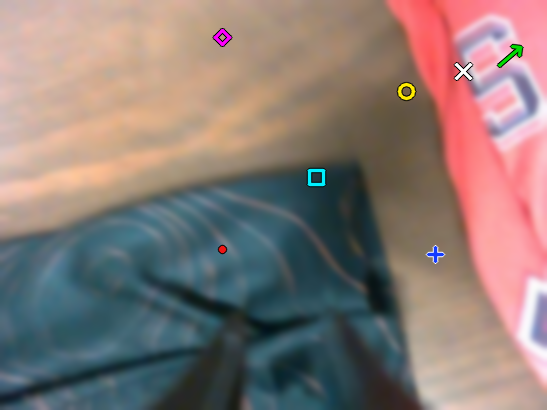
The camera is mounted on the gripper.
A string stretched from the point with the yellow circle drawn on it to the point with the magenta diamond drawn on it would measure 10.7 centimeters.
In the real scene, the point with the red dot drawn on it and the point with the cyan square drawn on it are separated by 6.3 centimeters, point to point.
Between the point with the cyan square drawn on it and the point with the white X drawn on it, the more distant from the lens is the point with the cyan square drawn on it.
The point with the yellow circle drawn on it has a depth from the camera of 18.8 centimeters.
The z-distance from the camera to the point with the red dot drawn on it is 19.7 centimeters.
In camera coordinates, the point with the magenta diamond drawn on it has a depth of 21.1 centimeters.
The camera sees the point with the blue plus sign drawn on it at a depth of 17.7 centimeters.
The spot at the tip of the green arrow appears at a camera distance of 15.5 centimeters.
